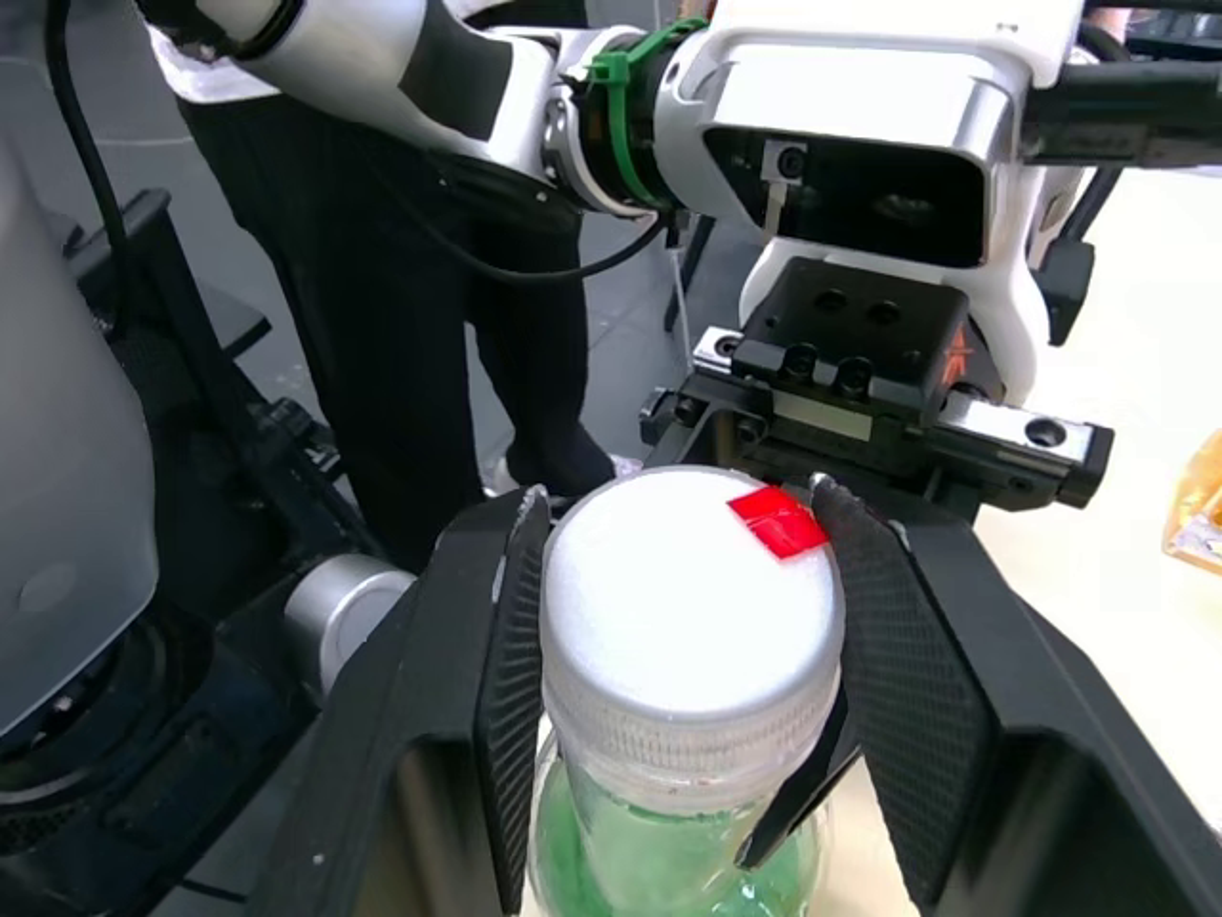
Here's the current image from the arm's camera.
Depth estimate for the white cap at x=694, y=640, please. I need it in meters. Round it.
Approximately 0.08 meters
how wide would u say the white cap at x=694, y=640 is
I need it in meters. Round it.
Approximately 0.03 meters
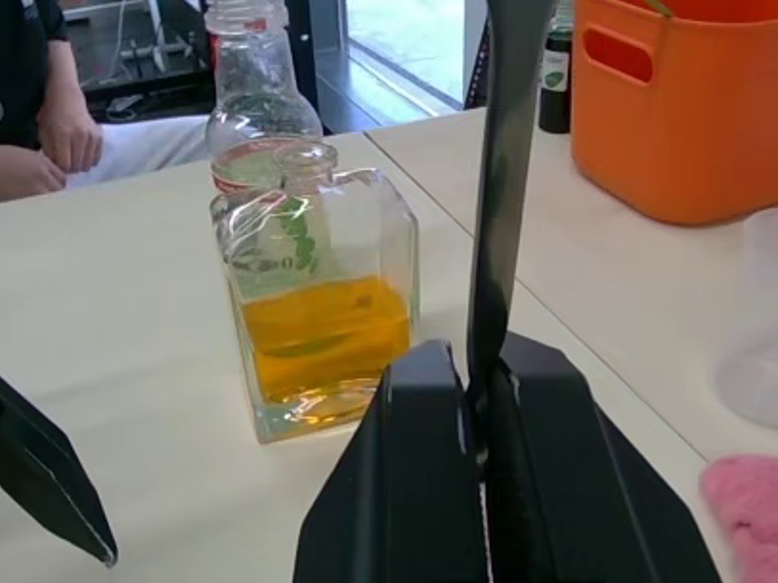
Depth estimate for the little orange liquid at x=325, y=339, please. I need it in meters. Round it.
Approximately 0.36 meters
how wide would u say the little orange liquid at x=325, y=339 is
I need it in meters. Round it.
Approximately 0.08 meters
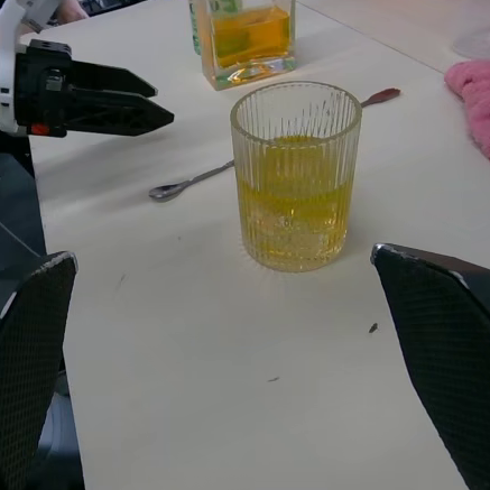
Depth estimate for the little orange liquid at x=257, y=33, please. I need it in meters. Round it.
Approximately 0.43 meters
